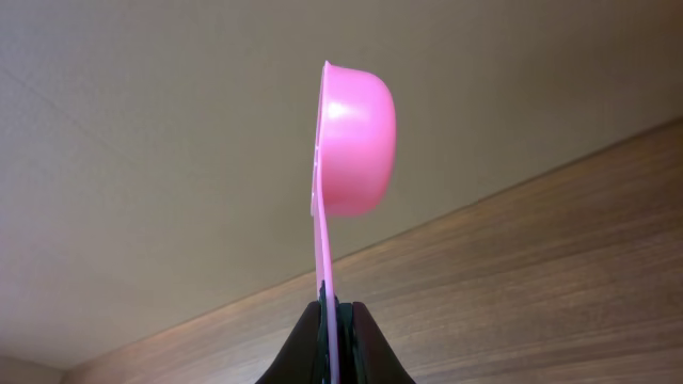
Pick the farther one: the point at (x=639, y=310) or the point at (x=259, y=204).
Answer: The point at (x=259, y=204).
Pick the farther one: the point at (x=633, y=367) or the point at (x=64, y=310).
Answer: The point at (x=64, y=310).
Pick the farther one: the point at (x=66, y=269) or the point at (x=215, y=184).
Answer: The point at (x=66, y=269).
